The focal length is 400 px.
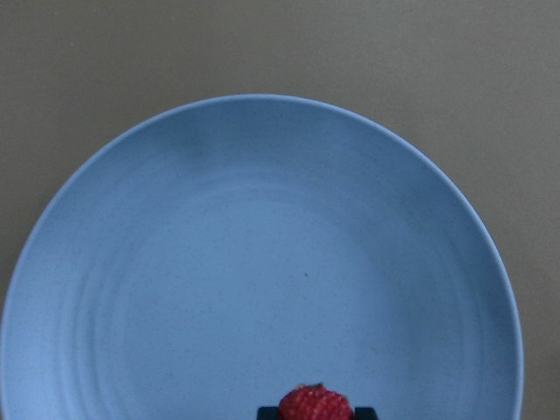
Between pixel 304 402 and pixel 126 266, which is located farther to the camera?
pixel 126 266

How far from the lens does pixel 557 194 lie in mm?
205

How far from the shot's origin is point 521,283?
0.20 metres

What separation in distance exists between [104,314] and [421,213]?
6.74 inches

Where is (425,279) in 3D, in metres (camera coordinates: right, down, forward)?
(0.073, 0.036, 0.203)

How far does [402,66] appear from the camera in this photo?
8.74 inches

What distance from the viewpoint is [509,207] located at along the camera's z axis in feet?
0.68

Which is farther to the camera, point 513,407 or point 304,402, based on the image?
point 513,407

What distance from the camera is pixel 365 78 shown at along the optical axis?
0.731 feet

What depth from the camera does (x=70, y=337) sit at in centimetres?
20.4

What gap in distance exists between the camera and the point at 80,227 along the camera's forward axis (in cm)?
20.3

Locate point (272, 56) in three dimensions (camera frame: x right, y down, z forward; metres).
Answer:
(-0.004, -0.087, 0.230)

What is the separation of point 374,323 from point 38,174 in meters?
0.21

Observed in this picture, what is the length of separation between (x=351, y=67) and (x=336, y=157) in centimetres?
5.5

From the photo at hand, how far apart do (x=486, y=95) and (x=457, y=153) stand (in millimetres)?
36

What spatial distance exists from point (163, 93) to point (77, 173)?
0.07 meters

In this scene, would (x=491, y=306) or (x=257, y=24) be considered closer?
(x=491, y=306)

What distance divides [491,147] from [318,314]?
0.12m

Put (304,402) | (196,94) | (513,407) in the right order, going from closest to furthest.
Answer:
1. (304,402)
2. (513,407)
3. (196,94)

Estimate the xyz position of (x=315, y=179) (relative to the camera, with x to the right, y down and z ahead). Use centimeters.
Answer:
(1.9, -1.5, 21.4)

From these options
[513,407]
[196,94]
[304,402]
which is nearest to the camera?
[304,402]

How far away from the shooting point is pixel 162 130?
201 millimetres

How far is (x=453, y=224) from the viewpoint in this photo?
201 millimetres
